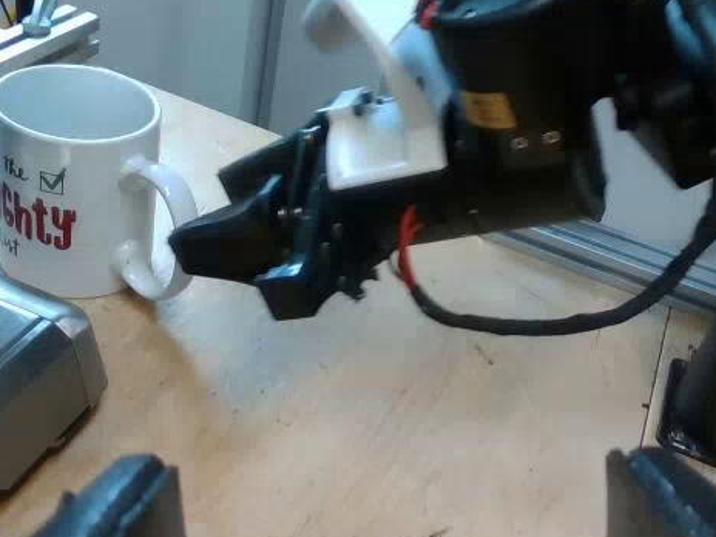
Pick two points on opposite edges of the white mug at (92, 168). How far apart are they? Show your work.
Real span ≈ 12.0 cm
Opposite edges: (87, 67), (99, 295)
Apparent span = √((99 - 87)² + (295 - 67)²) = 228 px
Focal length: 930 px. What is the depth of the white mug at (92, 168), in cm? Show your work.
Depth = focal length × real span / apparent span = 930 × 12.0 / 228 = 48.9 cm
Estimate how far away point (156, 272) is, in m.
0.520
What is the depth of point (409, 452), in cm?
45.3
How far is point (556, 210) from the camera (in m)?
0.347
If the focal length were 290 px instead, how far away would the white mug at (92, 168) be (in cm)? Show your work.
Depth = focal length × real span / apparent span = 290 × 12.0 / 228 = 15.3 cm
